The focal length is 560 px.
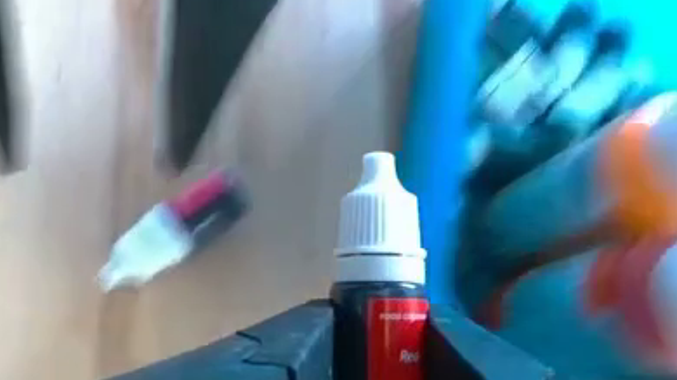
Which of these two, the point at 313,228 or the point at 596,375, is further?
the point at 313,228

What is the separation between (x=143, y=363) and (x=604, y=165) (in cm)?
13.9

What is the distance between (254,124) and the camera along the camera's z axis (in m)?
0.196

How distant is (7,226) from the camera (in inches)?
6.38

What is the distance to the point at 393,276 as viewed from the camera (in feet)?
0.316

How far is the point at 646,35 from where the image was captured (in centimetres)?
24.6

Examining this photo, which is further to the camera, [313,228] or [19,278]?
[313,228]

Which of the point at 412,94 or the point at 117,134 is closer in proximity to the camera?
the point at 117,134

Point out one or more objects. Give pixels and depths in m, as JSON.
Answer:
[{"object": "red bottle", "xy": [381, 354], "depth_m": 0.092}, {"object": "tub", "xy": [433, 176], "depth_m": 0.166}]

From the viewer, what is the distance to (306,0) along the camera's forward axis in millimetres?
219

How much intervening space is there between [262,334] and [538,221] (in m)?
0.116

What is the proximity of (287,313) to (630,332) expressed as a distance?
0.291 ft

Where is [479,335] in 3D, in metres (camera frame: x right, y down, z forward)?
(0.022, 0.023, 0.088)

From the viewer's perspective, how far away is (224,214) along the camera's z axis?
181 millimetres

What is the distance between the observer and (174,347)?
164mm

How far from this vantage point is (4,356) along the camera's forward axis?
0.492 feet

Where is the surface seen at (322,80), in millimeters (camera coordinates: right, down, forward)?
(-6, -40, 210)
